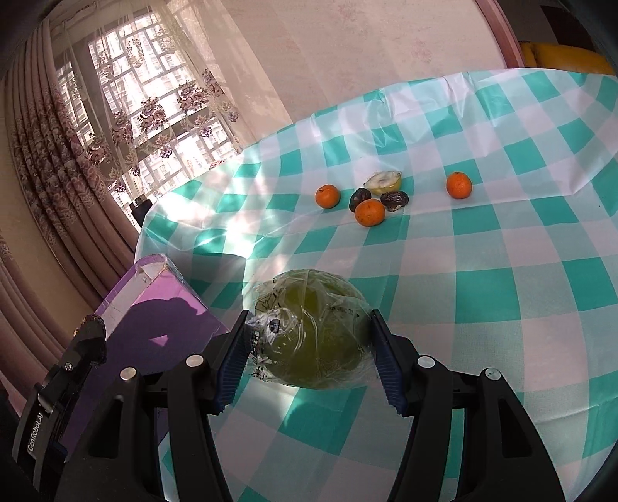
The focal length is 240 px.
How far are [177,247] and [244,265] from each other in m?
0.137

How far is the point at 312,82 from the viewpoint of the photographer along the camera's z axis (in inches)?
33.51

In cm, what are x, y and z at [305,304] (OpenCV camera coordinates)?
(-0.2, 2.0, 9.5)

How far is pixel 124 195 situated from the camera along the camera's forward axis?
2.660 feet

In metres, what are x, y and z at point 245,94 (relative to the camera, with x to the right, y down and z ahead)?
(-0.312, -0.764, 0.909)

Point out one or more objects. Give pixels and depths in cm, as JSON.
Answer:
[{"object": "checked tablecloth", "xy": [502, 251], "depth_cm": 17.4}, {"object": "cut pale fruit", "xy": [383, 181], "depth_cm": 35.4}]

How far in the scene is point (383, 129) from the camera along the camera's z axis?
0.382m

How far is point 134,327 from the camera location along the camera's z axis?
0.169 meters

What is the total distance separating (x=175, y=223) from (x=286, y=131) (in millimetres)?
314

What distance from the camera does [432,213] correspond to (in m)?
0.275

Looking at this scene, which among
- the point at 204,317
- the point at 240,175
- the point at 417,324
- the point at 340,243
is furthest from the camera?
the point at 240,175

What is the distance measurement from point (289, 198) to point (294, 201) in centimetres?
1.8

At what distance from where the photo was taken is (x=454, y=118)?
30.5 centimetres

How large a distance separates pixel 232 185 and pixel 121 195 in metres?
0.748

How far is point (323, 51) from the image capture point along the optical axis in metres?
0.720

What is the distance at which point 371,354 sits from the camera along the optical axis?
10.0 centimetres

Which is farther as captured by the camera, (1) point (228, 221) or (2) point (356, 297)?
(1) point (228, 221)

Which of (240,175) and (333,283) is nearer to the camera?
(333,283)
